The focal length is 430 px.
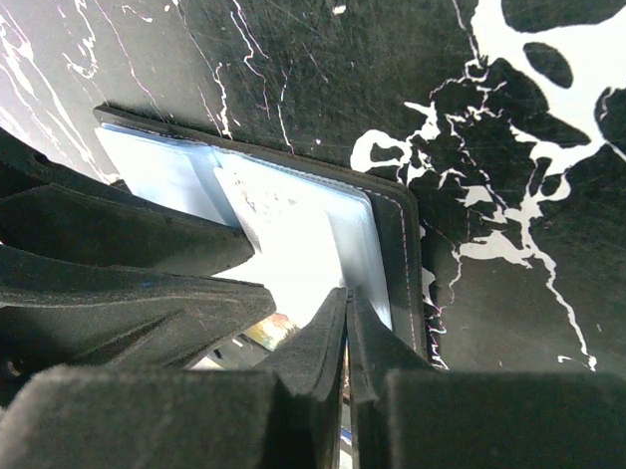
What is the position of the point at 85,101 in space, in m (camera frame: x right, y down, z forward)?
(-0.103, -0.061, 0.207)

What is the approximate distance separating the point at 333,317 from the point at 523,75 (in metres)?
0.07

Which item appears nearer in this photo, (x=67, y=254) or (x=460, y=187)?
(x=460, y=187)

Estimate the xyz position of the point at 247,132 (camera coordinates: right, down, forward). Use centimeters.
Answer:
(-2.0, -3.2, 14.1)

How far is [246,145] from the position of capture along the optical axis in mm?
144

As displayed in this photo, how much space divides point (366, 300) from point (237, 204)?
0.07 m

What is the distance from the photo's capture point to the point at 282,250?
0.17 m

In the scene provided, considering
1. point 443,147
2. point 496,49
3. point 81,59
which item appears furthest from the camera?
point 81,59

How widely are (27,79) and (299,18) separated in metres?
0.20

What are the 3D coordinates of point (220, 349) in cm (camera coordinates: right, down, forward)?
(-8.8, 11.1, 42.5)

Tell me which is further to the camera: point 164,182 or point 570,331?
point 164,182

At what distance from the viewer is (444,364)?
16.6 cm

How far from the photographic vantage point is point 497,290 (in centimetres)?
11.7

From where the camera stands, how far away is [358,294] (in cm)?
13.2

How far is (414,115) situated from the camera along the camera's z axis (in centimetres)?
9.5

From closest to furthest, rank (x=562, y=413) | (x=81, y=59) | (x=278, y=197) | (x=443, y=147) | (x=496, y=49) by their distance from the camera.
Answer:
1. (x=562, y=413)
2. (x=496, y=49)
3. (x=443, y=147)
4. (x=278, y=197)
5. (x=81, y=59)

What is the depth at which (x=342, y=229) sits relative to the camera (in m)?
0.13

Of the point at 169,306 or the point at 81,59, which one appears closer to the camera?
the point at 169,306

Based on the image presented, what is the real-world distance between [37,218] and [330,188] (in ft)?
0.33

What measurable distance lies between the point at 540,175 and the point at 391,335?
47mm

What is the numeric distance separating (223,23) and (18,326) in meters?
0.10

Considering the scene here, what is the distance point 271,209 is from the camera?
15.0cm

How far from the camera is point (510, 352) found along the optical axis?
133 millimetres
